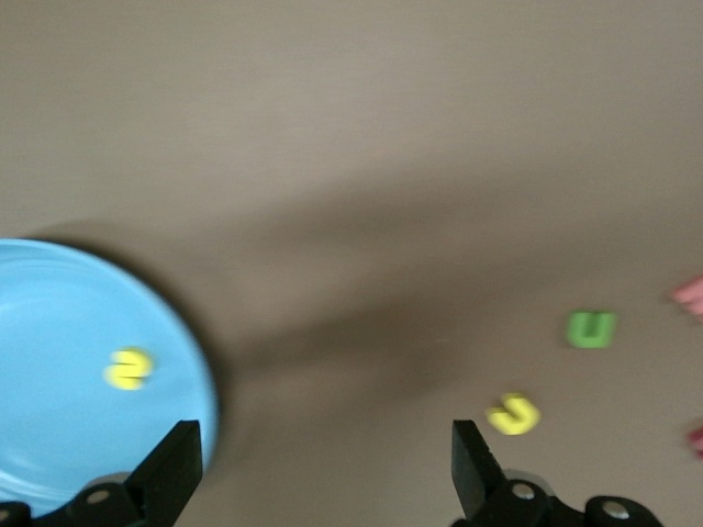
Question: Left or right: which way must the jaws travel to line up with the blue plate at (55, 362)?
1) right 2) left
Answer: 2

Question: What is the depth gap between the gripper fingertips and the blue plate at (55, 362), along the approach direction only?
1) 19 centimeters 2) 9 centimeters
Answer: 2

